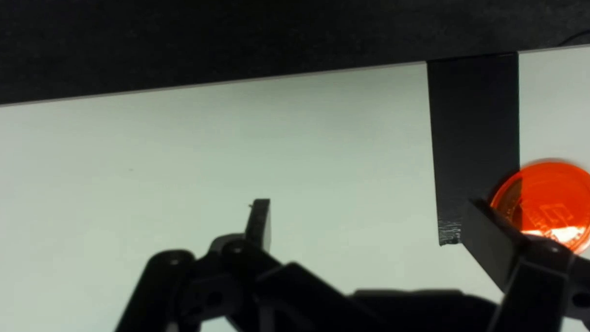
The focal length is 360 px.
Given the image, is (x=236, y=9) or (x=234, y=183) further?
(x=236, y=9)

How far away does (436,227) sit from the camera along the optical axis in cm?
22.4

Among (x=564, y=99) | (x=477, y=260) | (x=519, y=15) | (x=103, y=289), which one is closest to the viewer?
(x=477, y=260)

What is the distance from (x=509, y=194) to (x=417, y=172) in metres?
0.059

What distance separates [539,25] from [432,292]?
1.087 meters

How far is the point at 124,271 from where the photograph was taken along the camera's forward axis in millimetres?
232

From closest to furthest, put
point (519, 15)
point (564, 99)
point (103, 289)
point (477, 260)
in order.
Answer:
1. point (477, 260)
2. point (564, 99)
3. point (103, 289)
4. point (519, 15)

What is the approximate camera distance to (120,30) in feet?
3.128

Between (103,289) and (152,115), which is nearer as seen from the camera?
(152,115)

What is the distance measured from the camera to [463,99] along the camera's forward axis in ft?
0.673

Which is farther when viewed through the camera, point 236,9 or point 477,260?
point 236,9

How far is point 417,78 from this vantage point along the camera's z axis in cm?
20.2

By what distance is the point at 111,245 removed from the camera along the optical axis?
0.228 meters

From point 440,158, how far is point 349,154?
5.5 centimetres

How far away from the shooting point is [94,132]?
0.211 m

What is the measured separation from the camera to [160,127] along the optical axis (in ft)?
0.690

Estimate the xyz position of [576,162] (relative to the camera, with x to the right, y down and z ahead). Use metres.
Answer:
(0.169, -0.002, 0.214)

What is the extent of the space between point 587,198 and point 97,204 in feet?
0.989

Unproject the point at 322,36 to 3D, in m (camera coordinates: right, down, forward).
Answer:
(0.072, -0.342, 0.943)

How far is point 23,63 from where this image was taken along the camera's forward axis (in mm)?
980

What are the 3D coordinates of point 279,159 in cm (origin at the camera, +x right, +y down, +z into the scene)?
(-0.9, -0.4, 21.4)

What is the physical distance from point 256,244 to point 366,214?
114mm

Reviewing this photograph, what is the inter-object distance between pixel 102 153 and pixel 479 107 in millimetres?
224
